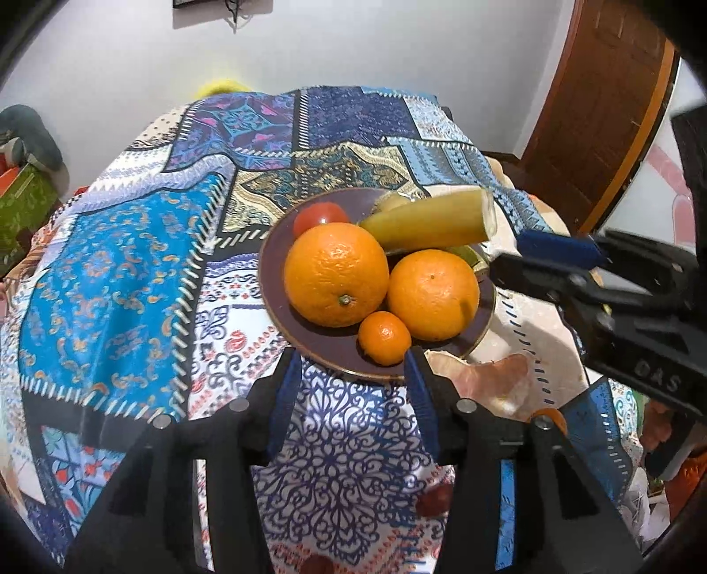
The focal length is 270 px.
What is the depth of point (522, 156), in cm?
172.9
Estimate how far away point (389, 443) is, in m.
0.15
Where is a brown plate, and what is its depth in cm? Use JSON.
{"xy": [332, 347], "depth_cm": 17.1}
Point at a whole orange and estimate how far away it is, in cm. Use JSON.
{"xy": [335, 273], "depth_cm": 15.1}
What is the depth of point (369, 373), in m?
0.16
